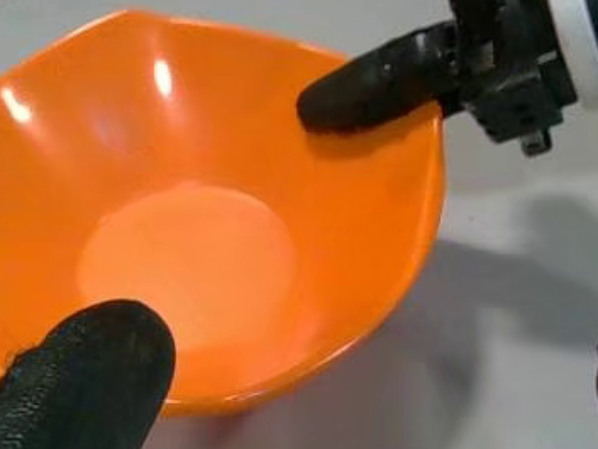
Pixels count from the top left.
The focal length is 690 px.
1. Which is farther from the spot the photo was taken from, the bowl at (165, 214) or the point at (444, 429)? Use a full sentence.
Given the bowl at (165, 214) and the point at (444, 429), the farther one from the lens is the bowl at (165, 214).
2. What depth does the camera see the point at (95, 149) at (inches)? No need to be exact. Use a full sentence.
In this image, the depth of the point at (95, 149) is roughly 12 in.
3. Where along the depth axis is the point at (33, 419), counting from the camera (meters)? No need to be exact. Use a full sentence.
The distance from the camera to the point at (33, 419) is 0.07 m.
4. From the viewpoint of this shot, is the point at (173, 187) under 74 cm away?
yes
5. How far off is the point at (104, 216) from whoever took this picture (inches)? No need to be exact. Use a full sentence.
Measured from the camera, the point at (104, 216) is 12 in away.
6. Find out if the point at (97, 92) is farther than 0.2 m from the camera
yes
